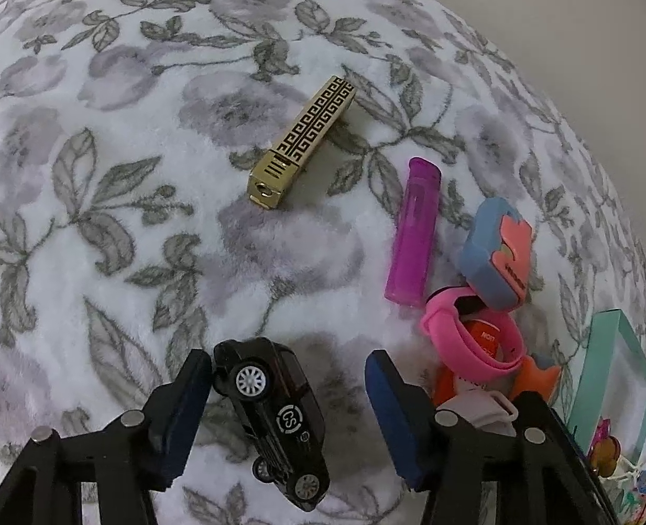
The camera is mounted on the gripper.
Who's closer to the camera, the spot at pixel (173, 24) or the spot at pixel (158, 507)?
(a) the spot at pixel (158, 507)
(b) the spot at pixel (173, 24)
(a) the spot at pixel (158, 507)

what is the distance from camera to the spot at pixel (86, 162) minus the distance to the spot at pixel (183, 413)
(a) 0.023 m
(b) 0.046 m
(b) 0.046 m

Between the spot at pixel (231, 69) and the spot at pixel (479, 354), which is further from where the shot was taken?
(a) the spot at pixel (479, 354)
(b) the spot at pixel (231, 69)
(b) the spot at pixel (231, 69)

How far is the spot at pixel (253, 155) from me, looking through this camera?
(a) 0.059 m
(b) 0.038 m
(c) 0.145 m
(d) 0.092 m
(c) 0.145 m

What is the true 3D distance from the spot at pixel (231, 69) to the spot at pixel (253, 155)?
(a) 0.062 m
(b) 0.028 m
(c) 0.041 m
(d) 0.019 m
(a) 0.062 m

What distance separates the spot at pixel (86, 162) from the spot at pixel (158, 507)?
(a) 0.306 m
(b) 0.047 m
(c) 0.088 m
(d) 0.164 m
(d) 0.164 m

